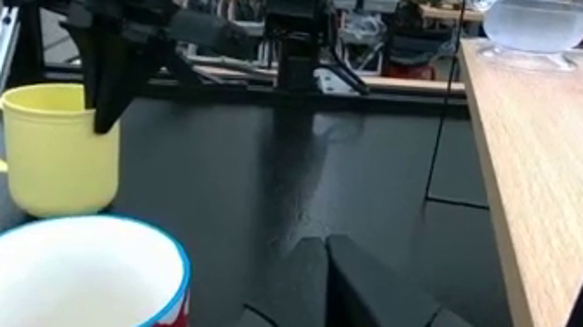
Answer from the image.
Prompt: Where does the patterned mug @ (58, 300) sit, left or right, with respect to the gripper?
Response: I'm going with left.

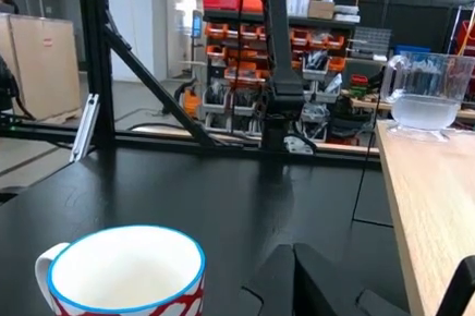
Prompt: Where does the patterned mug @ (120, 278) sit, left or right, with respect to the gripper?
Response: I'm going with left.

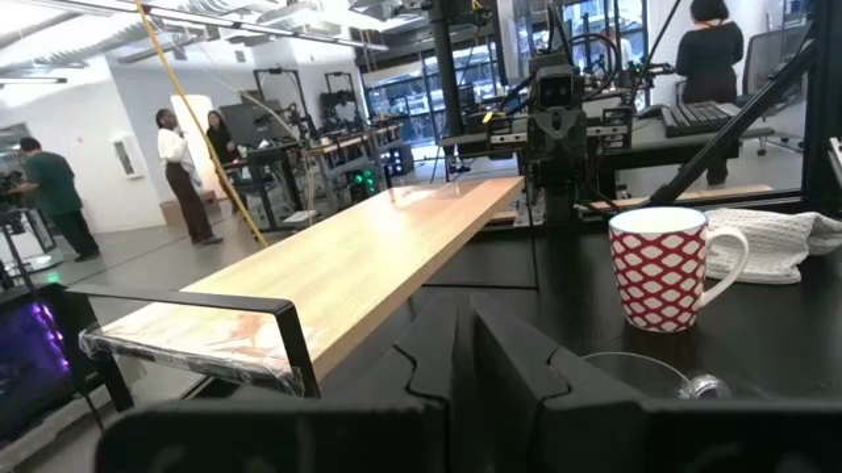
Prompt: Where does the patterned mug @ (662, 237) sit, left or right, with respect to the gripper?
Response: I'm going with right.

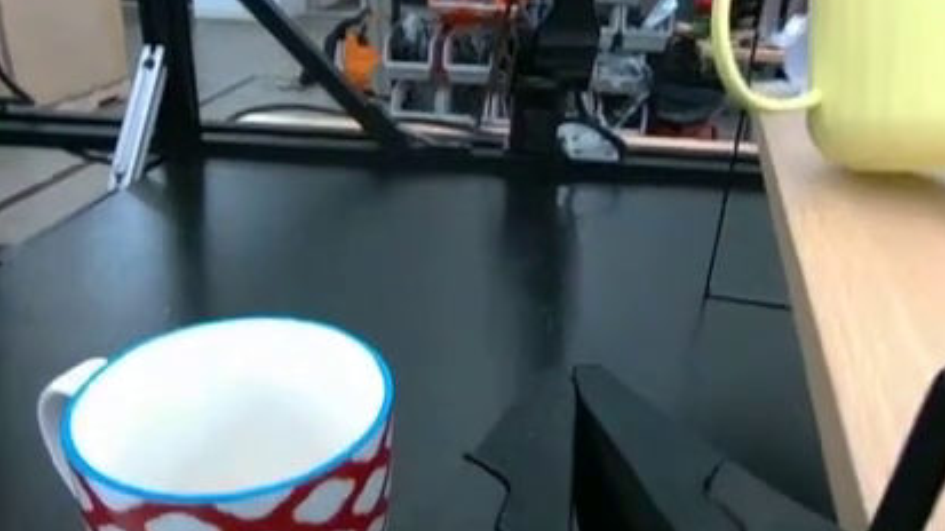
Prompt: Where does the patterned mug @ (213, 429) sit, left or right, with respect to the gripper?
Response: I'm going with left.

